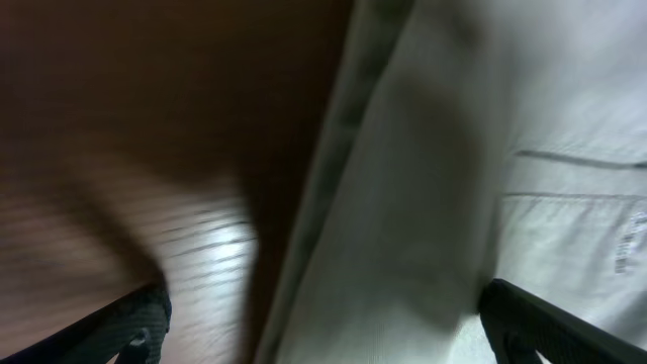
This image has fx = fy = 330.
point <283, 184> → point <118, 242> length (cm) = 5.0
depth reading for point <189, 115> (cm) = 8.7
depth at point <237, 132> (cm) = 9.2
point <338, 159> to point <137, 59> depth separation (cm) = 2.2
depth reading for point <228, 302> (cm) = 10.8
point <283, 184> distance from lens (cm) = 10.1
